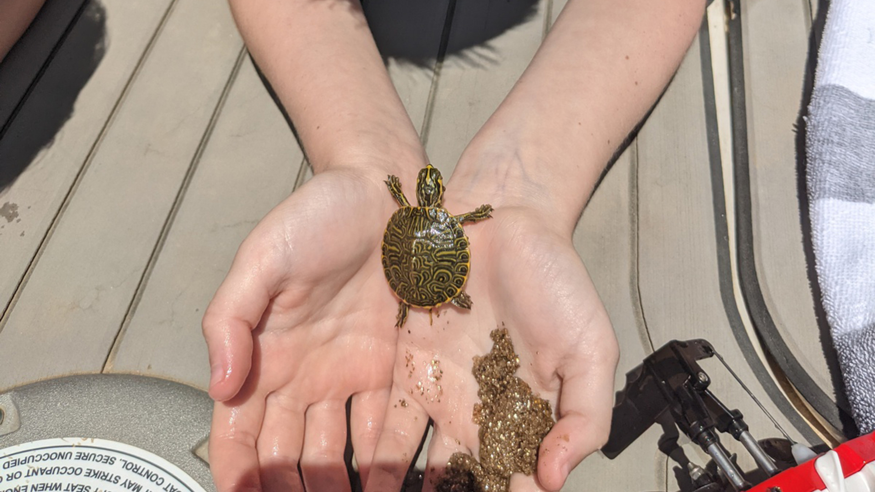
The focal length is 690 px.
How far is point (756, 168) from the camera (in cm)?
29.8
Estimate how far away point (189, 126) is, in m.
0.312
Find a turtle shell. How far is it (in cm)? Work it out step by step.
Position in the image: (425, 256)
Edges: (416, 207), (433, 306)
Size in pixels = √((433 − 416)² + (306 − 207)²) = 100 px
Real size ≈ 3.5 cm
Distance = focal length × real size ÷ size in pixels = 690 × 3.5 ÷ 100 = 24.1 cm
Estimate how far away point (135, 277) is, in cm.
27.7
